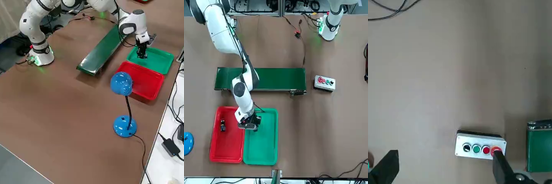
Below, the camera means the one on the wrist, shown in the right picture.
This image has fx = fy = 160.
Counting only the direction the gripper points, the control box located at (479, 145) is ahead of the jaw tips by 36.9cm.
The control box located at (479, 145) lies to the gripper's right.
